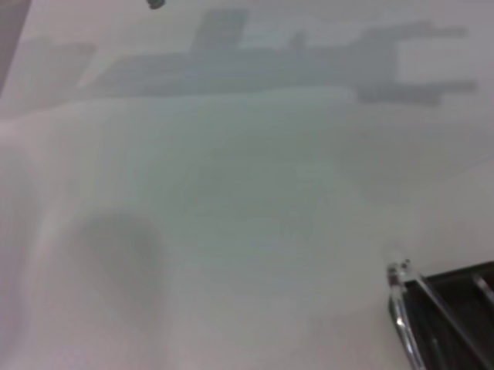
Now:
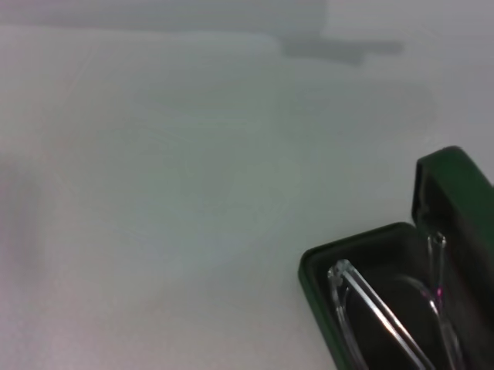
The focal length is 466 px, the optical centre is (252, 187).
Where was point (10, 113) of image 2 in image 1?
[129, 174]
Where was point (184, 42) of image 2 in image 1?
[273, 99]
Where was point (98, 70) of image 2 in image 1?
[200, 131]
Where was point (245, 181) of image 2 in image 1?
[343, 224]
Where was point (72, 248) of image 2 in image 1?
[193, 292]
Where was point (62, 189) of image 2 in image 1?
[179, 238]
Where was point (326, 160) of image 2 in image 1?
[421, 200]
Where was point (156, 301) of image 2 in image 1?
[272, 339]
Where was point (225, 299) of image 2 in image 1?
[336, 338]
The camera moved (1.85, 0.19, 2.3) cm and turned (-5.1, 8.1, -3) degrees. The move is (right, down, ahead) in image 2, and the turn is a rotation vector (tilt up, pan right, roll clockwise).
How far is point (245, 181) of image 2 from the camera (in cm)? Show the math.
In image 1: (343, 224)
Lens distortion: small
Without the rotation = (343, 224) rotated by (5.1, -8.1, 3) degrees = (275, 185)
Disparity in x = 275 - 245 = 30 px
Pixels from centre = 275 - 252 = 23 px
Depth = (focal length * move right - pixels from centre * move ahead) / disparity = (466 * 1.85 - 23 * 2.3) / 30 = (862.1 - 52.9) / 30 = 809.2 / 30 = 27.0 cm
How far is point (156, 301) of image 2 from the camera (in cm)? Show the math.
In image 1: (272, 339)
Lens distortion: small
Without the rotation = (272, 339) rotated by (5.1, -8.1, 3) degrees = (199, 294)
Disparity in x = 199 - 156 = 43 px
Pixels from centre = 199 - 252 = -53 px
Depth = (focal length * move right - pixels from centre * move ahead) / disparity = (466 * 1.85 - (-53) * 2.3) / 43 = (862.1 - (-121.9)) / 43 = 984 / 43 = 22.9 cm
